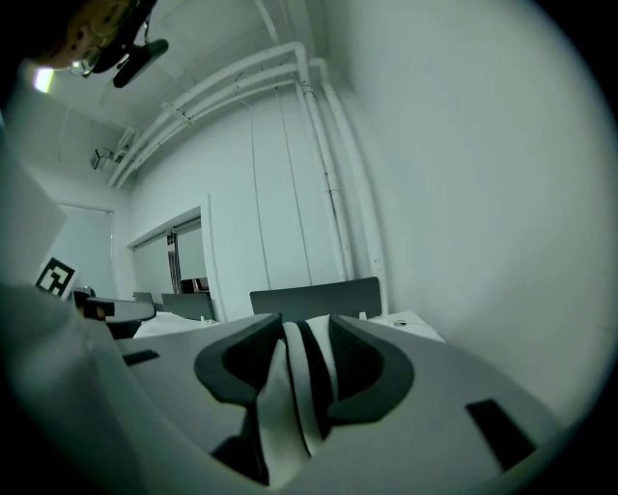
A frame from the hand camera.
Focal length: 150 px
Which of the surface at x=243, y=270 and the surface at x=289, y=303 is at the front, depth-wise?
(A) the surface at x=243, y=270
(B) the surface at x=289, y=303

B

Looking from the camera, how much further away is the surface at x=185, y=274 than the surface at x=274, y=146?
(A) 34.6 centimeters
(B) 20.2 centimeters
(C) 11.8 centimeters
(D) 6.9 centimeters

A

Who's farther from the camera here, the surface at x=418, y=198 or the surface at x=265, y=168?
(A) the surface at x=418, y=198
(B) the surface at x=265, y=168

B

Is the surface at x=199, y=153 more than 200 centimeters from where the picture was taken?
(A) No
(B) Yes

A

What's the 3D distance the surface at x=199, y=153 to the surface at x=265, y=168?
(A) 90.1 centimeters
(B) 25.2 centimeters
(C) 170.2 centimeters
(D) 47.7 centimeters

A

